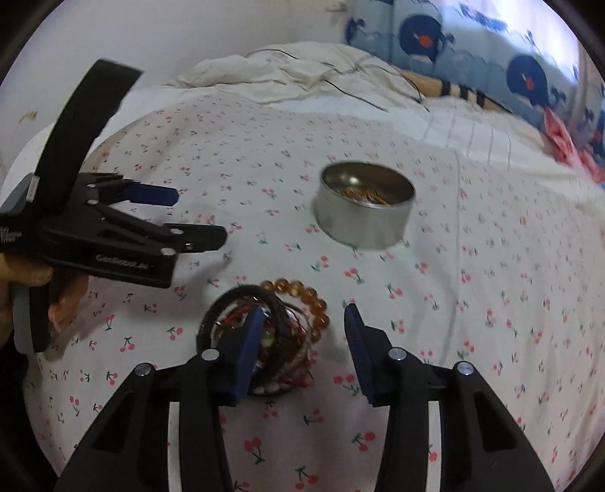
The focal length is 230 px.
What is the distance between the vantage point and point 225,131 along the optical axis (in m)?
0.448

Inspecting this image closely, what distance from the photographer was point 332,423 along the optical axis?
113 millimetres

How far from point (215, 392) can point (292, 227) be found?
0.180 metres

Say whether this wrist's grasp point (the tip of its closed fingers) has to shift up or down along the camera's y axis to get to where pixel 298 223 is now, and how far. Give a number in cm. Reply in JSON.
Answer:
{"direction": "up", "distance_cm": 6.7}

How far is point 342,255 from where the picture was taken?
0.674 ft

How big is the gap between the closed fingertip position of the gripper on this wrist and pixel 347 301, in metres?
0.054

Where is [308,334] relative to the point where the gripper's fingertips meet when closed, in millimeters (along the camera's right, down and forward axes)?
(2, 15, 14)

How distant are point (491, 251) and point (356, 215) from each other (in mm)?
161

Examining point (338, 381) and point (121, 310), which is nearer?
point (338, 381)

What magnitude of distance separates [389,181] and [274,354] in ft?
0.708

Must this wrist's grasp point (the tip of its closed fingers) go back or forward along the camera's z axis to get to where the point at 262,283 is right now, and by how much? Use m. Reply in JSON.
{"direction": "forward", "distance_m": 0.053}

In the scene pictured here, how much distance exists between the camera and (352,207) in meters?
0.192

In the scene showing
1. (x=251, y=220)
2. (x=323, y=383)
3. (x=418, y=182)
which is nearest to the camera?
(x=323, y=383)

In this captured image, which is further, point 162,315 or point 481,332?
point 162,315

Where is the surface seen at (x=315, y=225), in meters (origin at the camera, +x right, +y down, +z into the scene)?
(0.013, -0.030, 0.236)

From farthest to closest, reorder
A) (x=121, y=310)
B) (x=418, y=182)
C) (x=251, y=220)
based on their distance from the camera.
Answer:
(x=418, y=182), (x=251, y=220), (x=121, y=310)

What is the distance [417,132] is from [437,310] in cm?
44.8

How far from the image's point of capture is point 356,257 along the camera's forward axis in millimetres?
205

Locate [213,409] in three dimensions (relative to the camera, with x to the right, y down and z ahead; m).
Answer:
(-0.027, 0.046, 0.054)

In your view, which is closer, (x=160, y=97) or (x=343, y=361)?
(x=343, y=361)

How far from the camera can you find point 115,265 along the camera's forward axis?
0.283ft

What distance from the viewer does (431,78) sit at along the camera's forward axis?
0.602 metres

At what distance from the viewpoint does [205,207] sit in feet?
0.832

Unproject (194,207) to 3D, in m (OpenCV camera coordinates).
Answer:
(-0.133, -0.057, 0.259)

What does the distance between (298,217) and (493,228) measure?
0.243m

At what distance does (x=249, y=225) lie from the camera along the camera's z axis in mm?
226

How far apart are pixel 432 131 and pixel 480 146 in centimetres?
12.6
